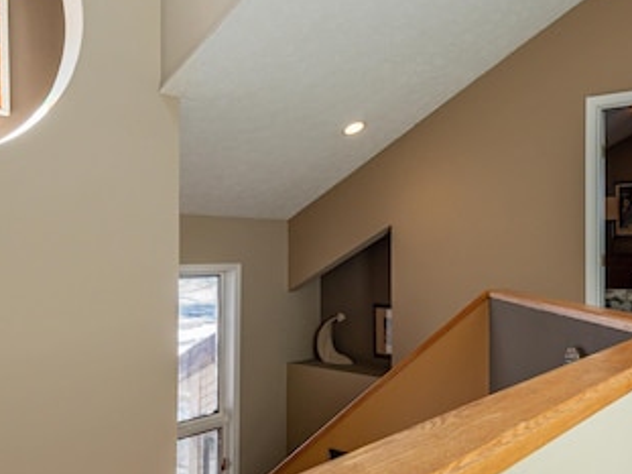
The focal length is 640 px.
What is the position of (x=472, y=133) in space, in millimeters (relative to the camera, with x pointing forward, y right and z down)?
(4602, 1135, -740)

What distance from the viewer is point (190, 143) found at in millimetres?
4049

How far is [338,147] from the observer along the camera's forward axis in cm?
478

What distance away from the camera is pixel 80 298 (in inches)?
119

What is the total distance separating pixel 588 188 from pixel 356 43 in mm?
1721

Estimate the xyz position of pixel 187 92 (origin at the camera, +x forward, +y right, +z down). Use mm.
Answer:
(3451, -662, -749)

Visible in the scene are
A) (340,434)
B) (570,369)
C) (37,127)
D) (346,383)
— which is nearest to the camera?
(570,369)

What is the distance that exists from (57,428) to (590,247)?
3.20 meters

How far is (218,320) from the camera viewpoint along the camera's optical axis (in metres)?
5.42

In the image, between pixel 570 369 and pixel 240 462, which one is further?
pixel 240 462

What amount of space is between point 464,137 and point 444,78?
1.57 feet

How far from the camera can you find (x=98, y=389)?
307cm

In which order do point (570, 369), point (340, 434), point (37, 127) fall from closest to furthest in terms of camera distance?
point (570, 369)
point (37, 127)
point (340, 434)

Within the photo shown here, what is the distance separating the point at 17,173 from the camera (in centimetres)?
282

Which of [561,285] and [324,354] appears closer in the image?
[561,285]

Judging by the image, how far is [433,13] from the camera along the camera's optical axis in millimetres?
3634

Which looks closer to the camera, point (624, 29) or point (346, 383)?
point (624, 29)

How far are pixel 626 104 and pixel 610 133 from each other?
3152 mm

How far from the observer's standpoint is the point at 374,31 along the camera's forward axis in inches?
142

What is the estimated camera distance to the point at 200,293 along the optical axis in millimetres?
5309

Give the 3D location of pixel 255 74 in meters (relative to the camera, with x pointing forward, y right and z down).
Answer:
(3.53, -0.32, -0.87)

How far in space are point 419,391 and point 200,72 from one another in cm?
199

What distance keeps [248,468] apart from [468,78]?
3697 mm
